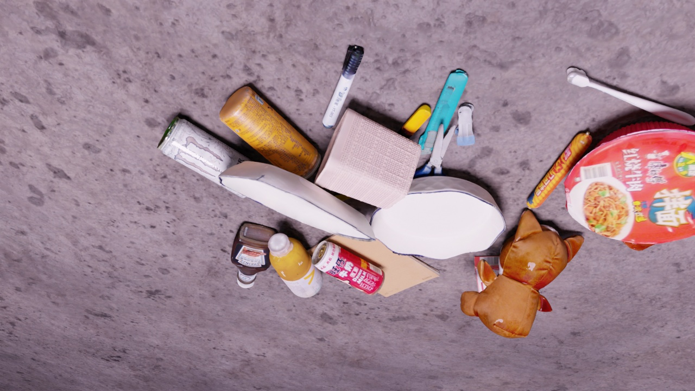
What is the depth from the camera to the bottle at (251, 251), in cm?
96.9
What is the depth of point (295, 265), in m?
0.881
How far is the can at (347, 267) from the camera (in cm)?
91.3
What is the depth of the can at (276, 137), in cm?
68.4
